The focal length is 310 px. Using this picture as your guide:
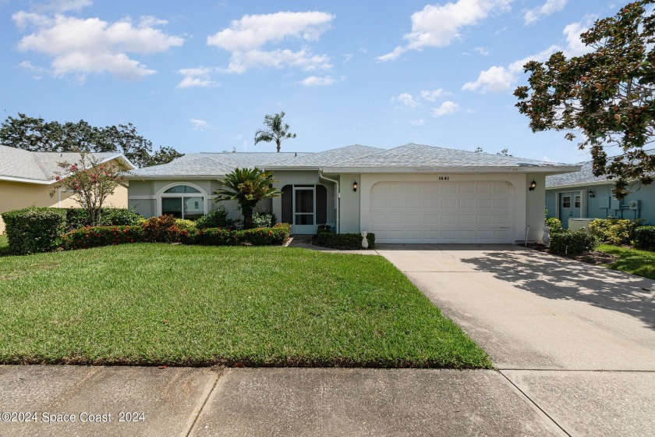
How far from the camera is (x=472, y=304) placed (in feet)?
16.6

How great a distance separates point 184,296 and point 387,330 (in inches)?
127

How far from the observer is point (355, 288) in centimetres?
549

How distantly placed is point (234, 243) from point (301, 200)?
15.1 ft

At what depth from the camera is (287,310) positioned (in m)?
4.38

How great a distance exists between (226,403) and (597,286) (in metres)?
7.22

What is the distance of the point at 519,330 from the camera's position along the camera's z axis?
159 inches

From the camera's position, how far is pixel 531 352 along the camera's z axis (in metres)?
3.44

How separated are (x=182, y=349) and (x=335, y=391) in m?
1.66

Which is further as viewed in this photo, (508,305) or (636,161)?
(636,161)

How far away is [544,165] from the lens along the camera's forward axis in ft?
36.3

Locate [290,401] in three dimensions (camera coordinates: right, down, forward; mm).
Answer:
(-301, 1486, 2555)

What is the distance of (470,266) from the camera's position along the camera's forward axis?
8.04 metres

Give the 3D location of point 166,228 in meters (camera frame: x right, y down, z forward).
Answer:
(-5.73, 0.35, 11.19)

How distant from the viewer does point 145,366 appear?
10.1 ft

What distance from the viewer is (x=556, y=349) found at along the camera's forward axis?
3.49 metres

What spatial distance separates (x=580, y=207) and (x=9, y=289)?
22046mm

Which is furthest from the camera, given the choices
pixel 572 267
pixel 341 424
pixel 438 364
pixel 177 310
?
pixel 572 267

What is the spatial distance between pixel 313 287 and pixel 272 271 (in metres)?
1.46

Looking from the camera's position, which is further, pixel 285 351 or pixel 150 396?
pixel 285 351

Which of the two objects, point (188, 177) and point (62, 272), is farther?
point (188, 177)

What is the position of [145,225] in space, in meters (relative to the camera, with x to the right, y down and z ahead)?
(-6.43, 0.26, 11.10)

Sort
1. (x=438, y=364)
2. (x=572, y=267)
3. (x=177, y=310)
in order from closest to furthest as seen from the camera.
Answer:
(x=438, y=364) < (x=177, y=310) < (x=572, y=267)
